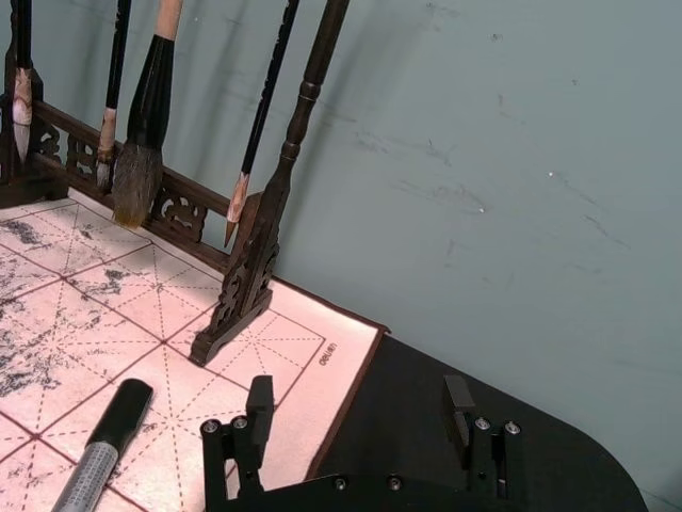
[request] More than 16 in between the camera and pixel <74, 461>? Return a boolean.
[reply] False
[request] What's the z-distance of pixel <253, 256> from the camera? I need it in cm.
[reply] I'd estimate 31.0 cm.
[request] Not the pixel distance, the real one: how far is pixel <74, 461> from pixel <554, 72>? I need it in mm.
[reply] They're about 416 mm apart.
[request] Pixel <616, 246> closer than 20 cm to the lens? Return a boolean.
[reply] False
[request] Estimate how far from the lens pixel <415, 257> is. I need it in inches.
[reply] Close to 16.0 in.
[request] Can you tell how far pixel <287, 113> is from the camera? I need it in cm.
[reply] Roughly 39.9 cm.
